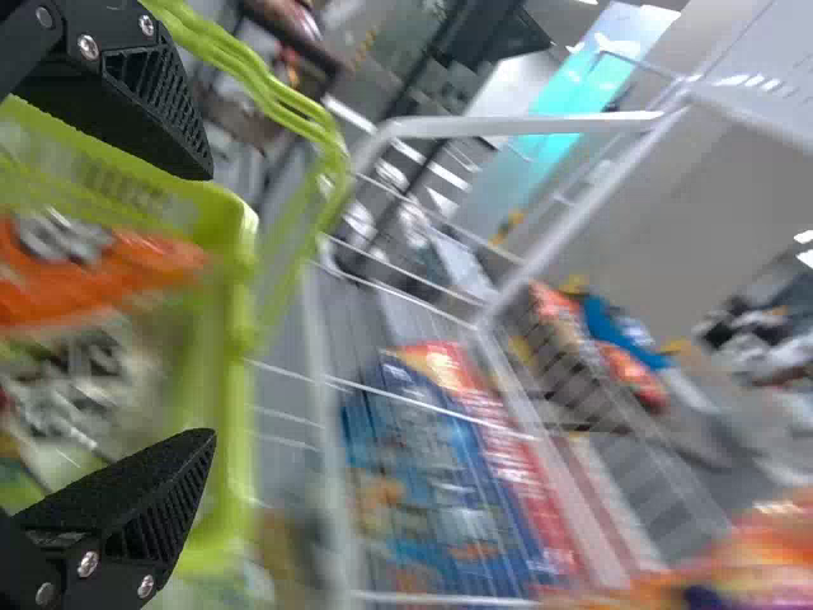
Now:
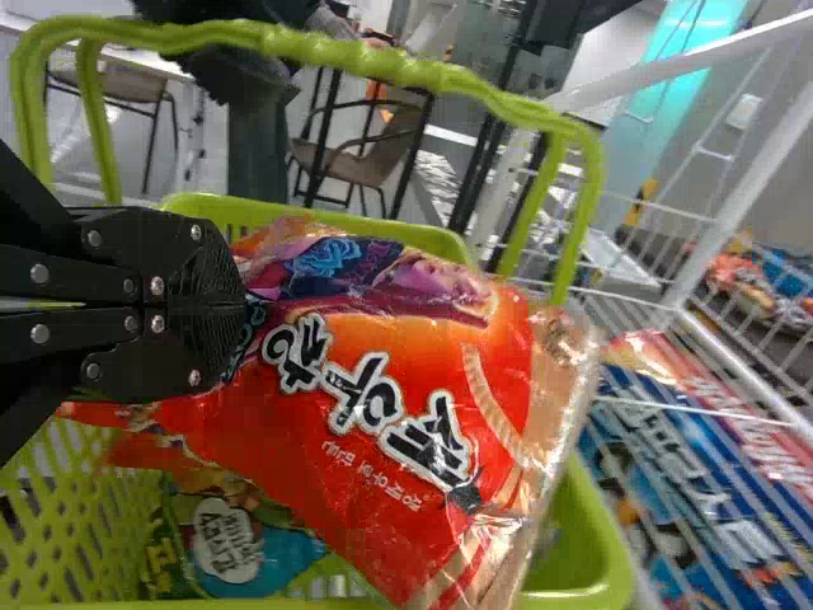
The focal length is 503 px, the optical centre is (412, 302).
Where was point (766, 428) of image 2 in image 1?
[512, 439]
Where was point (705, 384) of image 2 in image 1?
[483, 396]
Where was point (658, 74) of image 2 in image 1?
[494, 128]
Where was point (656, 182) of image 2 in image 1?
[522, 216]
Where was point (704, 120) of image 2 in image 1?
[570, 172]
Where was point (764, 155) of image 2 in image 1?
[567, 218]
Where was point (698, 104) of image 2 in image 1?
[568, 158]
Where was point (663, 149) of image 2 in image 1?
[533, 188]
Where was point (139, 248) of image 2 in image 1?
out of view
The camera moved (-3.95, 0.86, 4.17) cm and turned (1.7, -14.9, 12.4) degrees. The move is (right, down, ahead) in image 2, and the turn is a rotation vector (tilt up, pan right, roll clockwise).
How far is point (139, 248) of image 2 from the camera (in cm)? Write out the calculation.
Match in image 1: out of view, so can't triangulate
Depth by eye ≈ 12.1 cm
